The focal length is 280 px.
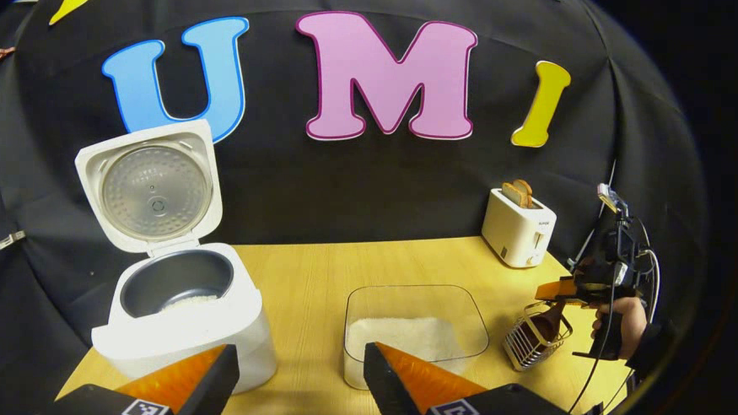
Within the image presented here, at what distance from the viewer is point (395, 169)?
0.606 metres

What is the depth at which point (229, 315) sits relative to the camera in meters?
0.239

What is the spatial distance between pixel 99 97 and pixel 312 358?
76.6 centimetres

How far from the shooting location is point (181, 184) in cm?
38.2

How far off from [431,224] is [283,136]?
1.507 feet

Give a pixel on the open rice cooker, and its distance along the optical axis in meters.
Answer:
(180, 315), 0.220 meters

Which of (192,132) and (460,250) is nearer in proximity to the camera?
(192,132)

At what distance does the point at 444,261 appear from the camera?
2.237ft

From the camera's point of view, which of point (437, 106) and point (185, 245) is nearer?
point (185, 245)

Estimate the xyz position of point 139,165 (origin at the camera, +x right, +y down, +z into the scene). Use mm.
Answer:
(-361, -89, 316)

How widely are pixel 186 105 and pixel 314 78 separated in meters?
0.258

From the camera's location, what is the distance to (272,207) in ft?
2.017

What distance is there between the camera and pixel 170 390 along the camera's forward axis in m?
0.061

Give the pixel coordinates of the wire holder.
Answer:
[535,335]

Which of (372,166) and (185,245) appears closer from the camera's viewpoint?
(185,245)

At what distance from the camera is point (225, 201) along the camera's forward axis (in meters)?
0.573

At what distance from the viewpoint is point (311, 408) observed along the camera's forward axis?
0.906 feet

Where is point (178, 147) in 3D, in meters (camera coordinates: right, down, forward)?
(-0.299, -0.121, 0.348)

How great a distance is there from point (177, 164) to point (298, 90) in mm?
269
